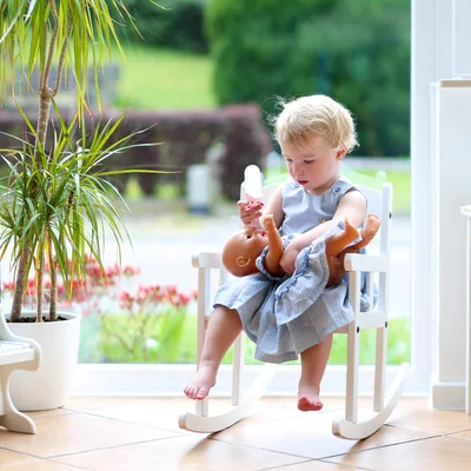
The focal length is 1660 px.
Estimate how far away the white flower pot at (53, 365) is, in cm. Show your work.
Edge pixels: (43, 313), (43, 410)
Real span ≈ 28.9 cm
Apparent span = 410 − 313 = 97 px
Distance = focal length × real span / apparent span = 1660 × 28.9 / 97 = 494.6 cm
